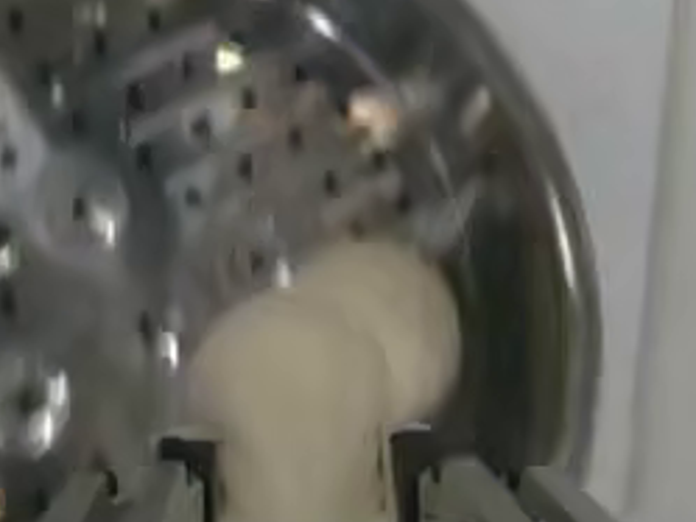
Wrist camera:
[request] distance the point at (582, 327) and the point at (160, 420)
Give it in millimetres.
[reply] 155
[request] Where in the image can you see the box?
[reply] box not visible
